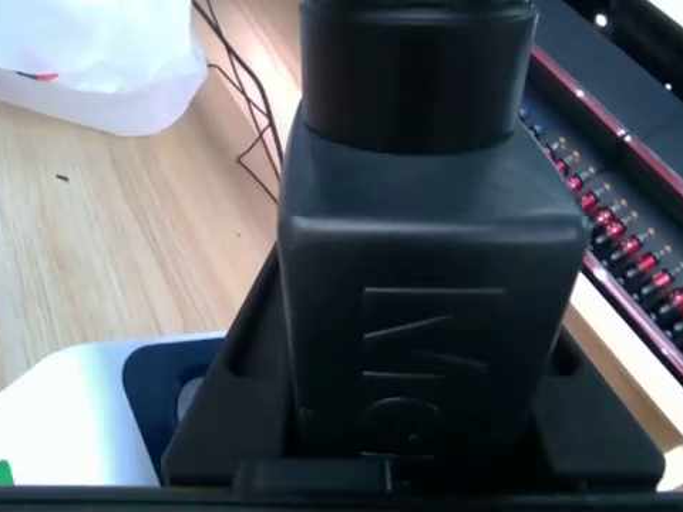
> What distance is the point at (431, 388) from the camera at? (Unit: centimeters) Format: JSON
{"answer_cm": 7}
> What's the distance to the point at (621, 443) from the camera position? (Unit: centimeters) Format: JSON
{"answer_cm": 7}
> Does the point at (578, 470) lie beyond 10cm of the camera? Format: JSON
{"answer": false}
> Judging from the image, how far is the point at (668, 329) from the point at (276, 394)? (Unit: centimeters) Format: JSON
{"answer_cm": 171}
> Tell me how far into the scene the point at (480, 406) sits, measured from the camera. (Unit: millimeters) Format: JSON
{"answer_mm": 71}
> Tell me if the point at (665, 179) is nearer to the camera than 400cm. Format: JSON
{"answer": true}
